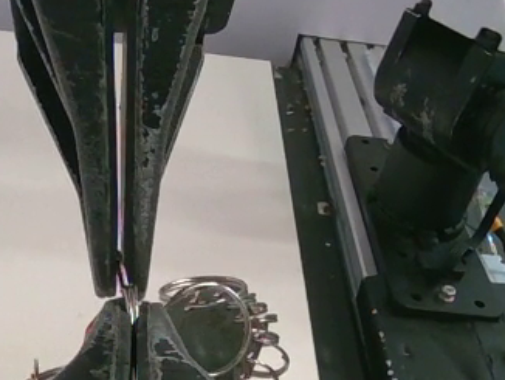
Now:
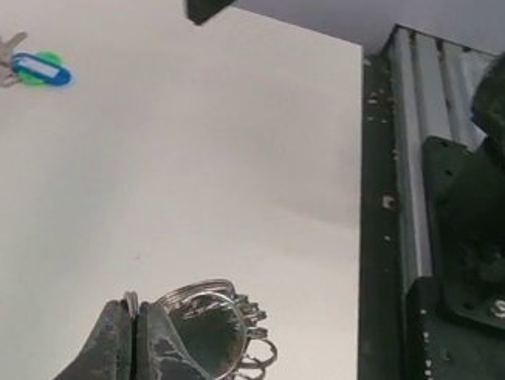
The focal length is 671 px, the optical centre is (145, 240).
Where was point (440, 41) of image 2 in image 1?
[344, 42]
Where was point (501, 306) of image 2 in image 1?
[448, 290]
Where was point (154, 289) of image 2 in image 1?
hidden
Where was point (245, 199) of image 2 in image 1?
[179, 233]
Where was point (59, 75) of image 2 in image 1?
out of view
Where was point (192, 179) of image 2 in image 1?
hidden
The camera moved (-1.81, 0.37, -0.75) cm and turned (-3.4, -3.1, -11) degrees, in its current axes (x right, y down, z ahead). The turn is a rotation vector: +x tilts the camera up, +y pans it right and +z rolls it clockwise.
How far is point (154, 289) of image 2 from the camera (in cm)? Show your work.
Match in image 1: hidden, so can't triangulate
Estimated depth ~ 39.0 cm
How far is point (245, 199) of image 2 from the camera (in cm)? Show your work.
Match in image 1: (179, 233)
Lens distortion: small
Corrected for the turn = (179, 233) rotated by (3.4, 3.1, 11) degrees = (220, 203)
Parallax in x = 220 - 245 = -25 px
Pixels from centre = 220 - 145 = 75 px
Depth = (focal length * move right - pixels from centre * move ahead) / parallax = (671 * (-1.81) - 75 * (-0.75)) / (-25) = (-1214.51 - (-56.25)) / (-25) = -1158.26 / (-25) = 46.3 cm
